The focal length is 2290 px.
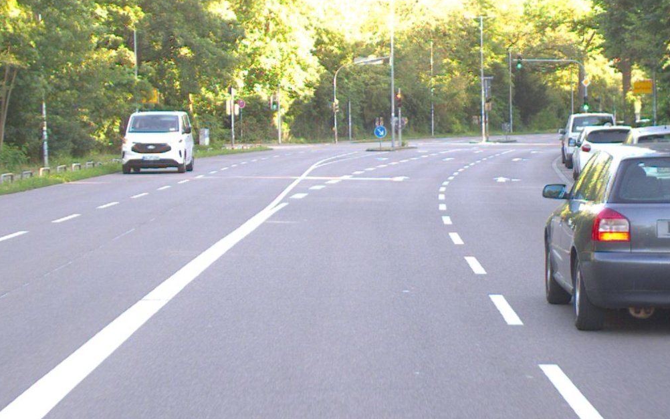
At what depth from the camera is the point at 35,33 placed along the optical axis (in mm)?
64718

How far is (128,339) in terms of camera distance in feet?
53.8

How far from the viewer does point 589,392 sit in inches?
525

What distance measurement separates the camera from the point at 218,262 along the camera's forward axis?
25.4 meters

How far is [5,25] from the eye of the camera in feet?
194

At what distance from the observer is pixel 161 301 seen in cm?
1984

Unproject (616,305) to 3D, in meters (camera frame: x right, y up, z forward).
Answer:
(1.95, -0.66, 15.91)

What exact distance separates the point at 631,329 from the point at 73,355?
3949mm

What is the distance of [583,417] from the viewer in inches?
481

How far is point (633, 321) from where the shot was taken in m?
16.1

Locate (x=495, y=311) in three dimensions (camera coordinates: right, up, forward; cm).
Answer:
(133, -84, 1904)

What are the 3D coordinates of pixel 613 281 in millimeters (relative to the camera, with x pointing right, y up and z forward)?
(1924, -493, 15832)

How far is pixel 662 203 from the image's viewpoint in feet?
54.0
